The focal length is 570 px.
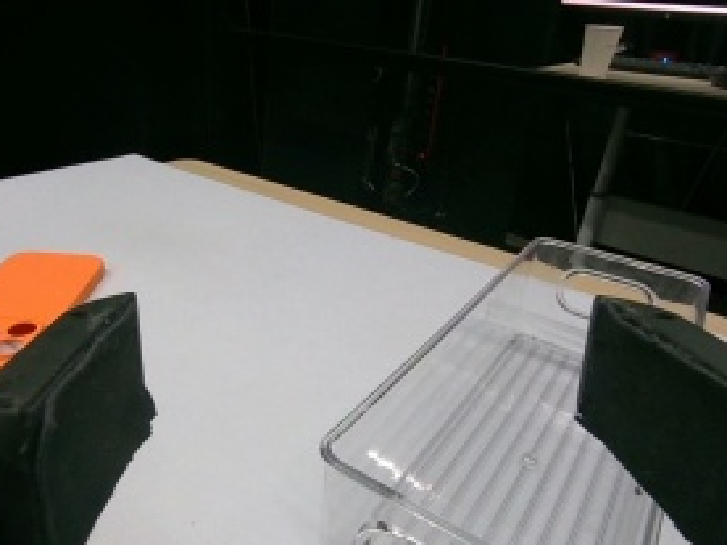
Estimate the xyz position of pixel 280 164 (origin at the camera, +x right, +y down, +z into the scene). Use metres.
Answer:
(-0.262, -0.336, 1.781)

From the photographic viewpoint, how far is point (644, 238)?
5.440ft

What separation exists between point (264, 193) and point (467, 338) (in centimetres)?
46.8

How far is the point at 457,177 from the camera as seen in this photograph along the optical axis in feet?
6.832

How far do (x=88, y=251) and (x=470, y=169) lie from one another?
167.1 cm

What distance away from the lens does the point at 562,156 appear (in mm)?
1842

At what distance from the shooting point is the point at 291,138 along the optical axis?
5.704 feet

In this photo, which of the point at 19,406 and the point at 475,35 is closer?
the point at 19,406

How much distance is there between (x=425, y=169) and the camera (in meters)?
2.216

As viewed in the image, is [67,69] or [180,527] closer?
[180,527]

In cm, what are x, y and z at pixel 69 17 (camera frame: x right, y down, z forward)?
(-60.5, -52.8, 113.7)

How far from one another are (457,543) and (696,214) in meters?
1.696

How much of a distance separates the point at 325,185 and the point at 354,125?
0.684 ft

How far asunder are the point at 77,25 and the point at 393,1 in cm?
115.2

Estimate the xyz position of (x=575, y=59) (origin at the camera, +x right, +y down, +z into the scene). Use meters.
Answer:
(0.559, -0.566, 1.590)

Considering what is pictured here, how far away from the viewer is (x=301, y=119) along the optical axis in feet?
5.607

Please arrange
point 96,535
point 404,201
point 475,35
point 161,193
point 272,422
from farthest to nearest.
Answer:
1. point 404,201
2. point 475,35
3. point 161,193
4. point 272,422
5. point 96,535

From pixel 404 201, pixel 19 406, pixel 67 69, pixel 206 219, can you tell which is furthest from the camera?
pixel 404 201

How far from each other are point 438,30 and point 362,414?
6.824ft

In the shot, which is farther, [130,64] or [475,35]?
[475,35]

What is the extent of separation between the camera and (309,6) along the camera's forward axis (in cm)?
158.3

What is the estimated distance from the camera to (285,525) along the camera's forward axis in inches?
9.64

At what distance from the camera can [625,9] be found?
1502 millimetres
